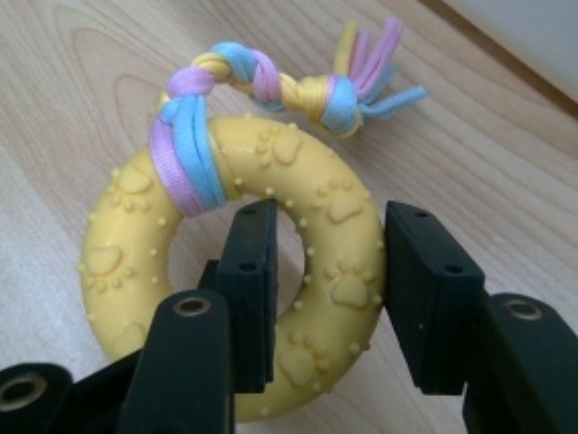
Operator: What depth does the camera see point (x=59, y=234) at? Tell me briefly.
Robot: Seen from the camera, point (x=59, y=234) lies at a depth of 14.3 cm.
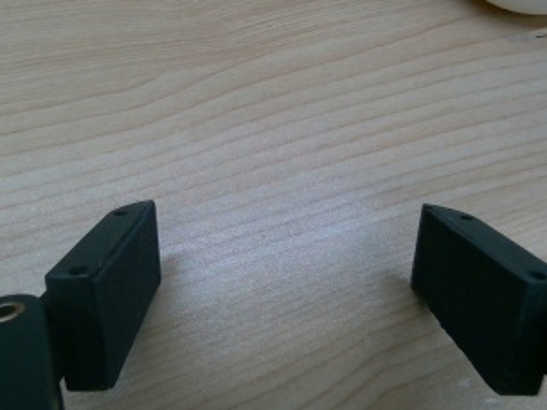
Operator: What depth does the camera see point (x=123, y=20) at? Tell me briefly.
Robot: Seen from the camera, point (x=123, y=20) lies at a depth of 15.6 cm.
